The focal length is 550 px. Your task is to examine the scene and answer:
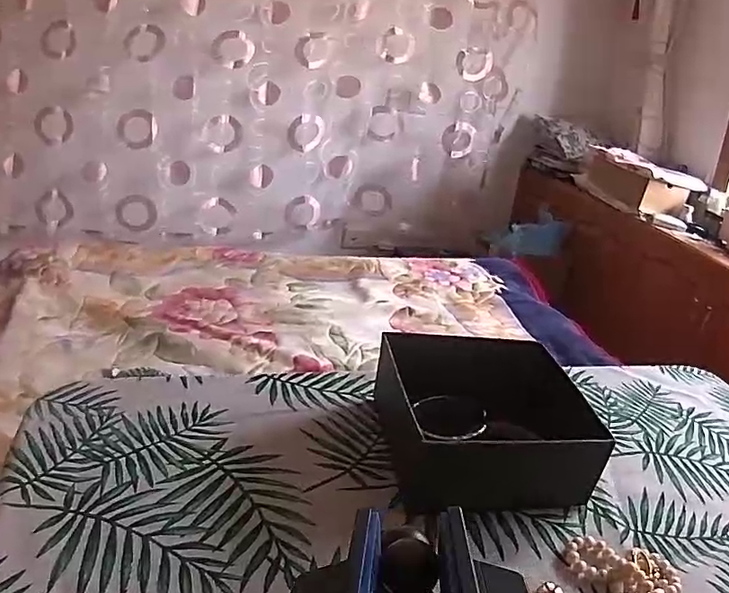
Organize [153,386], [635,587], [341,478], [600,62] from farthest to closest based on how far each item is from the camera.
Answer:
[600,62] > [153,386] > [341,478] > [635,587]

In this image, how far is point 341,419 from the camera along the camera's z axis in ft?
1.291

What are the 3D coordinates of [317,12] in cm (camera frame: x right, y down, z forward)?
(-19.3, -108.7, 190.3)

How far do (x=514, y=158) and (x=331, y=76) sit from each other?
895 mm

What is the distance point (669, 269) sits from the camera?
1.603 m

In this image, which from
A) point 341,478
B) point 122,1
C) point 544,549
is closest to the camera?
point 544,549

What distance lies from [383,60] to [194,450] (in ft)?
6.567

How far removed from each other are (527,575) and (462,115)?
2.164 metres

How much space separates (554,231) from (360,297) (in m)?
1.046

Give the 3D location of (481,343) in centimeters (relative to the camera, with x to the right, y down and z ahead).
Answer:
(8.8, 3.5, 41.2)

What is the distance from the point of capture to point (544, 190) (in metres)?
2.254

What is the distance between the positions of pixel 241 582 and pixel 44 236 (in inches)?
82.44

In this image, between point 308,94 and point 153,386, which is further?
point 308,94

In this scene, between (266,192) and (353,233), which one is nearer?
(266,192)

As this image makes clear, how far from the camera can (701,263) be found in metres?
1.475

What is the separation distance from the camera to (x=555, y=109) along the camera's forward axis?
7.599 feet

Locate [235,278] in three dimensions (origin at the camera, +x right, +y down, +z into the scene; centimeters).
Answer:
(-32.3, -5.0, 136.1)

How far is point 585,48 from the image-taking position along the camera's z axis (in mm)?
2223

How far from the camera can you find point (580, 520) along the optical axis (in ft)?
1.045

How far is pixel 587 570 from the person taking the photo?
0.895 ft

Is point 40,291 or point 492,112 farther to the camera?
point 492,112

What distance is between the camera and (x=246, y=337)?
1.077m

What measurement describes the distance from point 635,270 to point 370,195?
1088 millimetres
